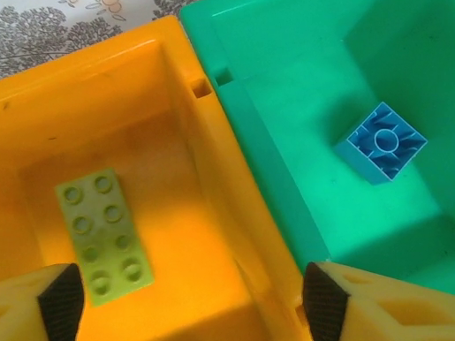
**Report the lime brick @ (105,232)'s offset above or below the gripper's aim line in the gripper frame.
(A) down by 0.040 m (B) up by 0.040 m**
A

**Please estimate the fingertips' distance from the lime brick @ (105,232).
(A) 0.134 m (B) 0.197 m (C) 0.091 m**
C

